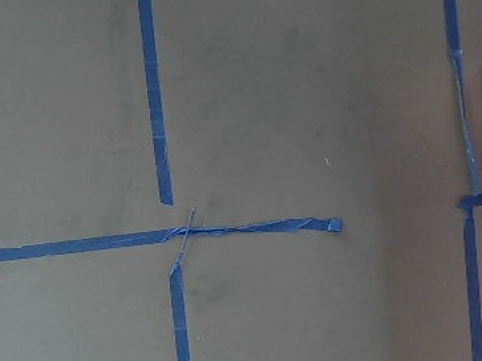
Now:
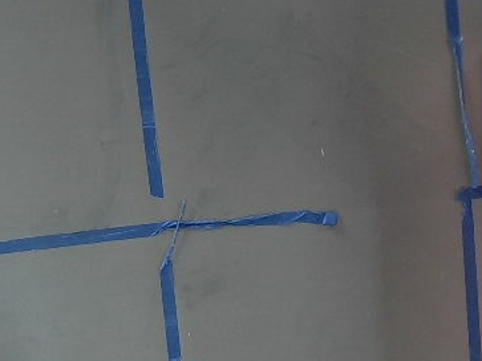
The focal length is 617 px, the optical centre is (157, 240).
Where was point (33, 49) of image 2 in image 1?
[48, 63]
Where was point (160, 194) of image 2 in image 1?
[169, 202]
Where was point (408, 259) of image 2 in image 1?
[411, 265]
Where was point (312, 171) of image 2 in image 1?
[317, 180]
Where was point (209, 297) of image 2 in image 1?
[217, 302]
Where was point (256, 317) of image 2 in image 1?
[263, 322]
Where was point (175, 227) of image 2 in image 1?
[185, 234]
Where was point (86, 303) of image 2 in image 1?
[98, 307]
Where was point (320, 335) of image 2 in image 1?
[326, 339]
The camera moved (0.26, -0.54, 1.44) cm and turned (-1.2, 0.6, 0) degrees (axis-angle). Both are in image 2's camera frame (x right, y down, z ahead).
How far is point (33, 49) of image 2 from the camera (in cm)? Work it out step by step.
Same point in image 1: (48, 63)
Lens distortion: small
With the camera's turn undone = (48, 63) rotated by (1.2, -0.6, 0) degrees = (41, 49)
Parallax in x = 41 - 33 = 8 px, too small to triangulate
Depth ≈ 44.8 cm
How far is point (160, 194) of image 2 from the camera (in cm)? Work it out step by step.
Same point in image 1: (169, 202)
Lens distortion: small
With the camera's turn undone = (169, 202) rotated by (1.2, -0.6, 0) degrees = (163, 189)
Parallax in y = 189 - 194 = -5 px, too small to triangulate
Depth ≈ 46.0 cm
